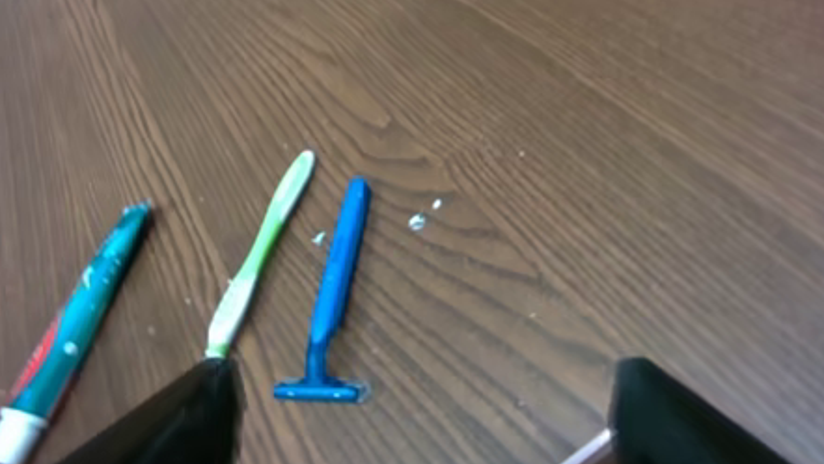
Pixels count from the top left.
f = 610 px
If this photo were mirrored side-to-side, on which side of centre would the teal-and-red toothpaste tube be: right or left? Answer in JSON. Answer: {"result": "right"}
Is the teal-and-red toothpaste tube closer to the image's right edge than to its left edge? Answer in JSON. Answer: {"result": "no"}
